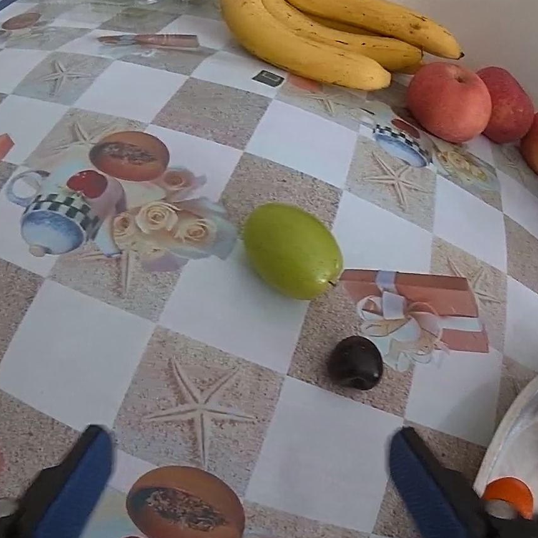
Query: To guide a person at the camera from the orange at (509, 489) to the green fruit at (294, 252), do I say go left or right?
Result: Left.
Query: With x set to the green fruit at (294, 252)'s center column, would img[:, x:] contain the orange at (509, 489)'s center?
Result: Yes.
